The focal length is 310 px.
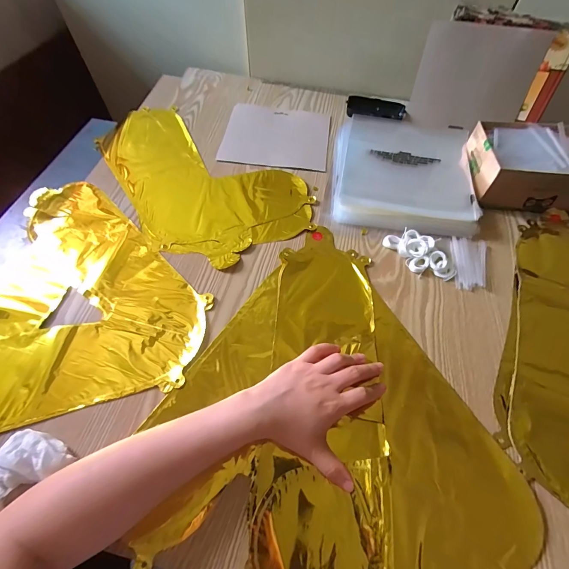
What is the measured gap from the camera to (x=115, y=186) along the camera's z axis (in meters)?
0.522

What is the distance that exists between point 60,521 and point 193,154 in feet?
1.758

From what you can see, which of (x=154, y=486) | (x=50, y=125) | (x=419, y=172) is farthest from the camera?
(x=50, y=125)

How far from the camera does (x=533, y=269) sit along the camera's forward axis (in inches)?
17.69

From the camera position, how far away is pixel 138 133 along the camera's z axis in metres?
0.608

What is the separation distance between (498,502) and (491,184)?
0.411 meters

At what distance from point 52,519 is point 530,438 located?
0.443 metres

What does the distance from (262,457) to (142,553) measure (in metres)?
0.130

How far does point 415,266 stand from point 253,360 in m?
0.256

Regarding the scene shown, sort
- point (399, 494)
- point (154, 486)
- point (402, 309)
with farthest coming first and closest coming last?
point (402, 309)
point (399, 494)
point (154, 486)

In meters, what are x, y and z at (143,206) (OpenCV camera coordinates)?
(-0.226, -0.125, 0.499)

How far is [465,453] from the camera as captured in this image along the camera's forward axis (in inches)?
12.65

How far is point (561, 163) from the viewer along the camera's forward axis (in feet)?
1.515

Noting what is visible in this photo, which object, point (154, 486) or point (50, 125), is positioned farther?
point (50, 125)

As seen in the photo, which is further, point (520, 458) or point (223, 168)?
point (223, 168)

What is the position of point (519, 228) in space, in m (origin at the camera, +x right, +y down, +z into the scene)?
(0.365, -0.087, 0.484)

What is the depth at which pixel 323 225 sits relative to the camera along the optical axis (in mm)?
483

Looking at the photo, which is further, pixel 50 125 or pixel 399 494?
pixel 50 125

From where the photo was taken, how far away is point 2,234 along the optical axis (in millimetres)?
486

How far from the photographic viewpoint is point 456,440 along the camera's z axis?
1.076 ft

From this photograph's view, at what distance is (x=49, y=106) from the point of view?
0.823 m

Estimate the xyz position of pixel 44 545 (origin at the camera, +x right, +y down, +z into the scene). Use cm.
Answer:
(-17.4, 19.0, 22.6)

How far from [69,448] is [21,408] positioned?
0.080m
